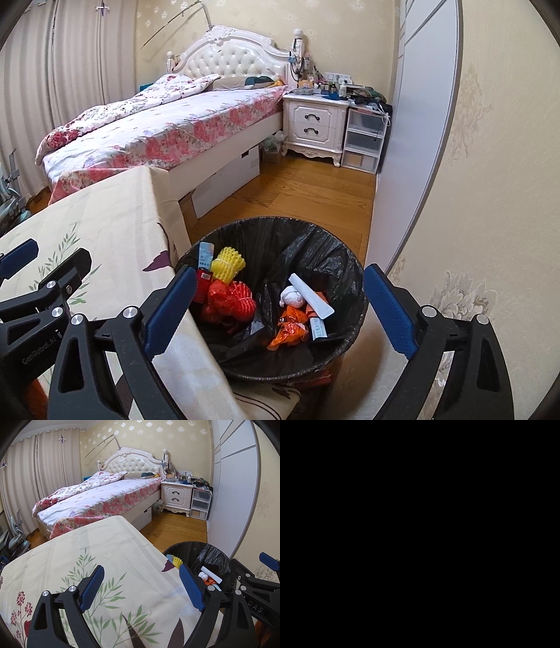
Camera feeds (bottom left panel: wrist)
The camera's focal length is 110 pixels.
Q1. Camera distance of point (x=93, y=536) in meters?
A1. About 0.323m.

Q2. Camera distance of the bin at (x=196, y=546) in meters?
A2. About 0.375m.

Q3. Camera distance of point (x=233, y=536) in meters?
A3. About 0.455m.

Q4. Camera distance of point (x=74, y=471) in meters?
A4. About 2.168m.

Q5. Camera distance of point (x=205, y=530) in meters?
A5. About 1.397m.

